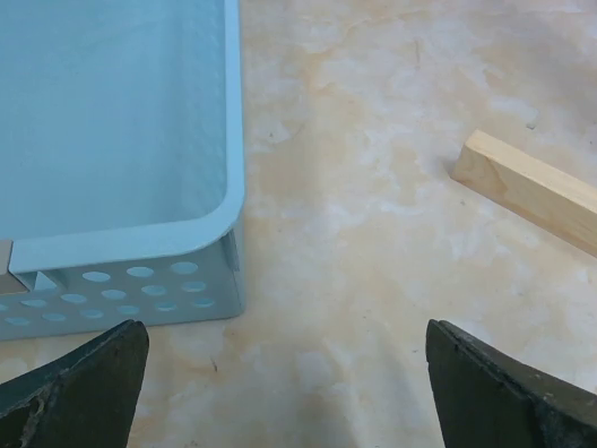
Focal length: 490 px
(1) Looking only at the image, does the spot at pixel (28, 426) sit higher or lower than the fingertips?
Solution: lower
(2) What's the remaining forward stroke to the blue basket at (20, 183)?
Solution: 11.7 centimetres
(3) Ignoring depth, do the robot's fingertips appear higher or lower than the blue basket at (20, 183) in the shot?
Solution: lower
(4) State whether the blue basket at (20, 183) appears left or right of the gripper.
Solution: left
